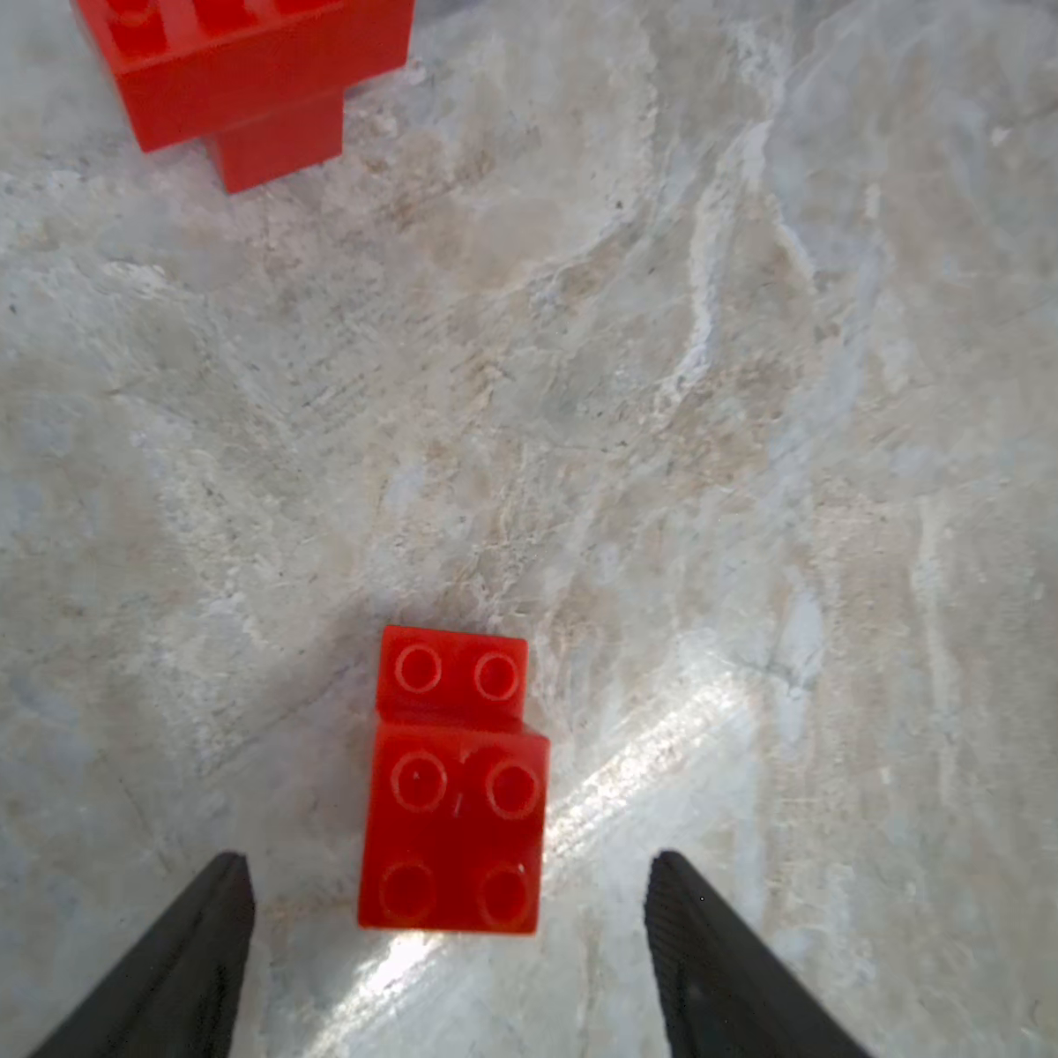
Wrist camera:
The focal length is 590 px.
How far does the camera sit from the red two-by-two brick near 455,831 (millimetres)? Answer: 102 millimetres
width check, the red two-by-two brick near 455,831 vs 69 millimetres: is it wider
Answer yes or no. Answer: no
